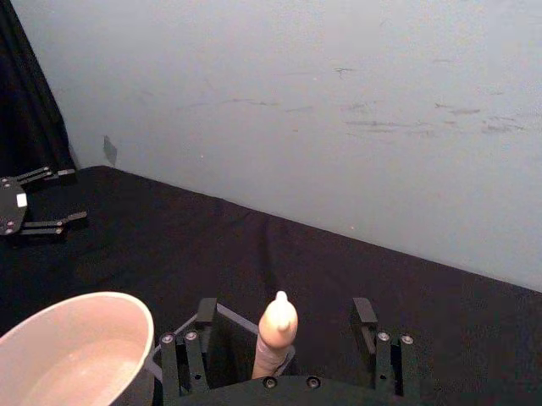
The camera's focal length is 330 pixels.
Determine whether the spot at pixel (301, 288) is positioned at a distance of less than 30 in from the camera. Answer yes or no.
yes
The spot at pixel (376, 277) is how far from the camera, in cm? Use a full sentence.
From the lens, the spot at pixel (376, 277) is about 38.0 cm away.
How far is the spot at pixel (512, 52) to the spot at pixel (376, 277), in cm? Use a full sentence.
A straight line from the spot at pixel (512, 52) to the spot at pixel (376, 277) would be 25.0 cm long.
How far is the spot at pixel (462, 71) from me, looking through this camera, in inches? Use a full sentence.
The spot at pixel (462, 71) has a depth from the camera of 12.1 in.
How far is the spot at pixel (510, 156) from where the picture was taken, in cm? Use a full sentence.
The spot at pixel (510, 156) lies at roughly 31.3 cm from the camera.
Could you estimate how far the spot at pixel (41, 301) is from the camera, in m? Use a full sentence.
Along the camera's viewing axis, the spot at pixel (41, 301) is 0.405 m out.
